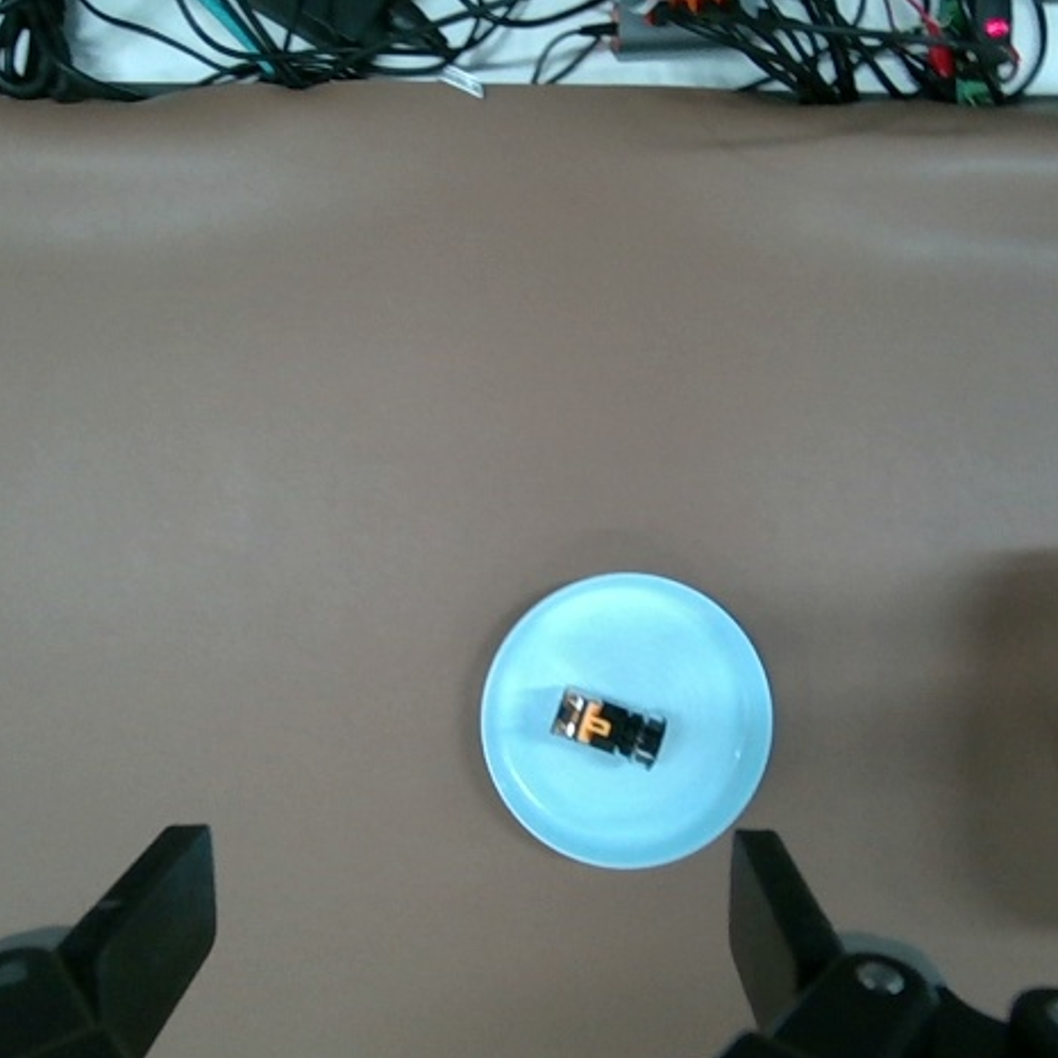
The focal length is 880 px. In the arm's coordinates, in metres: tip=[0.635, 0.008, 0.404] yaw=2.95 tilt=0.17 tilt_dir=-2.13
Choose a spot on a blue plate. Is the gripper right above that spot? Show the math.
Blue plate: pixel (639, 639)
Spot straight below the gripper: (474, 689)
Offset right in the picture ≈ 0.107 m
Offset up in the picture ≈ 0.031 m
Picture right, in the arm's axes = (cos(yaw), sin(yaw)) = (cos(2.95), sin(2.95)) = (-0.982, 0.190)
Picture up, in the arm's axes = (-sin(yaw), cos(yaw)) = (-0.190, -0.982)
Move = offset right · picture right + offset up · picture up = 0.107 · (-0.982, 0.190) + 0.031 · (-0.190, -0.982) = (-0.111, -0.010) m
Goal = tip + move = (0.635, 0.008) + (-0.111, -0.010) = (0.524, -0.002) m
Length of the move = √((-0.111)² + (-0.010)²) = 0.111 m
Lined up (within 0.02 m)? 0.111 ≥ 0.02, so no
